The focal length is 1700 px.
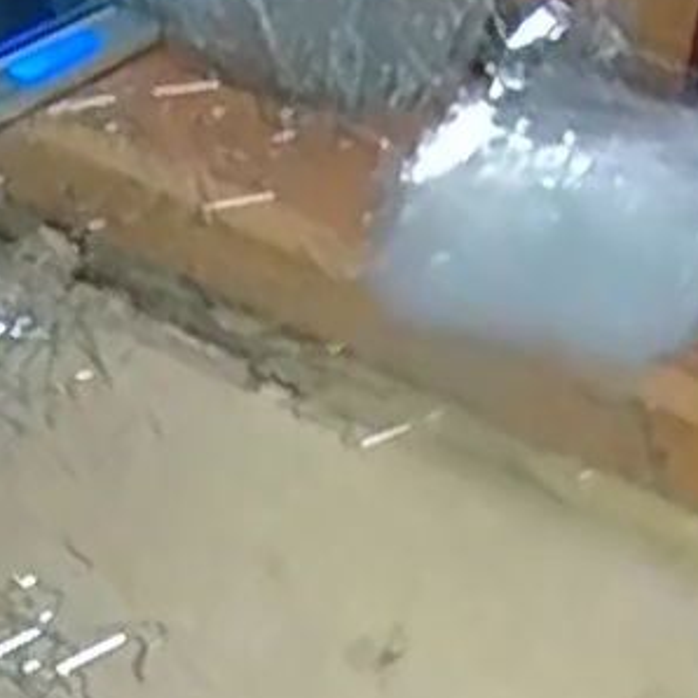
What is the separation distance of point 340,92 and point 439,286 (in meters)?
0.129

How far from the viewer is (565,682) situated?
1.472 feet

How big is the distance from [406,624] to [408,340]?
0.124 meters

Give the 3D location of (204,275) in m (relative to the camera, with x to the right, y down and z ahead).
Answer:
(-0.049, -0.025, 0.578)

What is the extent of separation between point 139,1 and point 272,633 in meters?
0.342

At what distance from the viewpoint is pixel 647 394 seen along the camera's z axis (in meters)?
0.539

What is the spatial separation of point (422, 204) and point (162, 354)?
0.379 ft

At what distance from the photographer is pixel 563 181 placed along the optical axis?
600 millimetres

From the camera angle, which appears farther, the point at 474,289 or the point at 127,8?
the point at 127,8

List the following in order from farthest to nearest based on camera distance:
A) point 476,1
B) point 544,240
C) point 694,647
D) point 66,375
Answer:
point 476,1 → point 544,240 → point 66,375 → point 694,647

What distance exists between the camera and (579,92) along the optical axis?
0.626m

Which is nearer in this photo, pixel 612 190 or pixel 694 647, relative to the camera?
pixel 694 647

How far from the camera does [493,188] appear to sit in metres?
0.603

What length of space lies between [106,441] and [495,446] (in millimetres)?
119

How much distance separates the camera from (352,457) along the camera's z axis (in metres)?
0.513

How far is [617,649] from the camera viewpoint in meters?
0.460

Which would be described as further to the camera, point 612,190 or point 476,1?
point 476,1

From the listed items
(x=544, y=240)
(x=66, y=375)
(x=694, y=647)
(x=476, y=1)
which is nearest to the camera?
(x=694, y=647)

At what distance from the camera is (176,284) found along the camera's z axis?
572 millimetres

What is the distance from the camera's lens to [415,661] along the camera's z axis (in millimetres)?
449

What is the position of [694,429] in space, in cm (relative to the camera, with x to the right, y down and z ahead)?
(10.5, 2.5, 52.7)

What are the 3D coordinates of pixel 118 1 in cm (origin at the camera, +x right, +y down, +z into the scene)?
(-9.6, -14.5, 71.0)

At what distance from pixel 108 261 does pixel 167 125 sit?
0.293ft
